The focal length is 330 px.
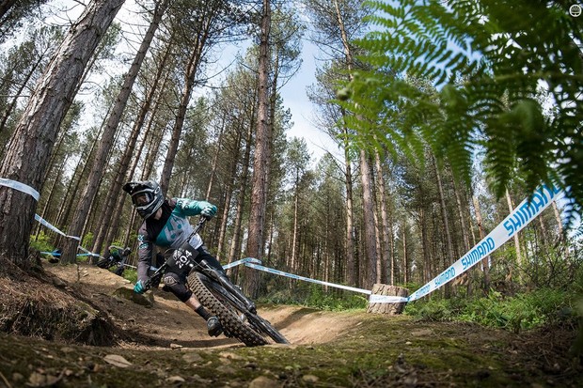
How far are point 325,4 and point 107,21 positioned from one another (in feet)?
39.7

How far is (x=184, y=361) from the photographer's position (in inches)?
68.7

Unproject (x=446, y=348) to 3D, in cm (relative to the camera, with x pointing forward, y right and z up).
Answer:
(217, 101, -101)

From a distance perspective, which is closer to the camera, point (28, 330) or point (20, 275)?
point (28, 330)

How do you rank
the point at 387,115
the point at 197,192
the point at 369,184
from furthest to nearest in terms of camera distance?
1. the point at 197,192
2. the point at 369,184
3. the point at 387,115

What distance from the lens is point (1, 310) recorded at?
8.89 ft

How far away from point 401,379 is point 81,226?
10.1m

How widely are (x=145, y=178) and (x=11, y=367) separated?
69.9ft

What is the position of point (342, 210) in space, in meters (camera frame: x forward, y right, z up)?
(31.98, 4.94, -1.63)

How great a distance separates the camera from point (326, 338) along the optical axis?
4516 mm

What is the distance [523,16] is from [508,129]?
0.48 metres

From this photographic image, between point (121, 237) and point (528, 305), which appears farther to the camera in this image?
point (121, 237)

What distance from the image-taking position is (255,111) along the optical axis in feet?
61.3

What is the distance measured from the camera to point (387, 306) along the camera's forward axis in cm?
520

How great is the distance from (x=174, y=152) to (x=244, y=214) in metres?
22.5

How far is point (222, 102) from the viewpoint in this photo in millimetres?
21172

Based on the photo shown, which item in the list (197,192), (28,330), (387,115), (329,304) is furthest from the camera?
(197,192)

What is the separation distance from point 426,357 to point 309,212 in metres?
30.5

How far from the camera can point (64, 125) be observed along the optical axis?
86.9ft

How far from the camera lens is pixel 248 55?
19078 mm

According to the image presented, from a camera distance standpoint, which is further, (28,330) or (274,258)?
(274,258)

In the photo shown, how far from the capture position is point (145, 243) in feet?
14.4

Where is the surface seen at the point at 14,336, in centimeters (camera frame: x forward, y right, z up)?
(165, -138, -71)
